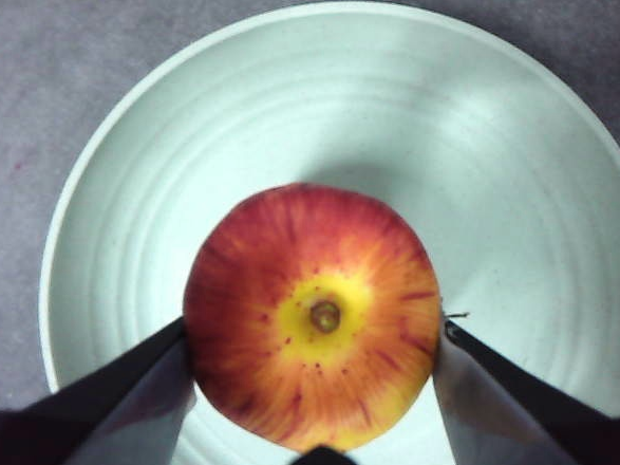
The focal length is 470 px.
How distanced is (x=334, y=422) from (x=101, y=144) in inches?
4.38

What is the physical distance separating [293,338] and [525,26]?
5.45 inches

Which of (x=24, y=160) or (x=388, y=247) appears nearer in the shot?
(x=388, y=247)

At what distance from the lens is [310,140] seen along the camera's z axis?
0.561 feet

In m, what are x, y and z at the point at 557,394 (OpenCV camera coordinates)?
(0.047, 0.031, 0.090)

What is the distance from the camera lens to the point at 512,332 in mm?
167

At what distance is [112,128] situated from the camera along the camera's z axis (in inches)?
6.02

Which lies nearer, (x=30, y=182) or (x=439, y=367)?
(x=439, y=367)

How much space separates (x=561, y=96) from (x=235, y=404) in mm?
130

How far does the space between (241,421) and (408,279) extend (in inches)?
1.98

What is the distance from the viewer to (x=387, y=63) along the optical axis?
0.157m

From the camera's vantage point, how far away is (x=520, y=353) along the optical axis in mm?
167

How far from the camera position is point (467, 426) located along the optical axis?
104 millimetres

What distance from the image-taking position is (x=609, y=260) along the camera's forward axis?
160 millimetres

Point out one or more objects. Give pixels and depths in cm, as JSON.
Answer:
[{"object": "apple", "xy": [313, 314], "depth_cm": 10.8}, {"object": "plate", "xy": [540, 192], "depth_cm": 16.5}]

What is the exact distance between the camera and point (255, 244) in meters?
0.109

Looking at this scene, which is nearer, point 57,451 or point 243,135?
point 57,451

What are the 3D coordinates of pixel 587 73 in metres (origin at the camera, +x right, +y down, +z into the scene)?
(0.097, -0.056, 0.167)
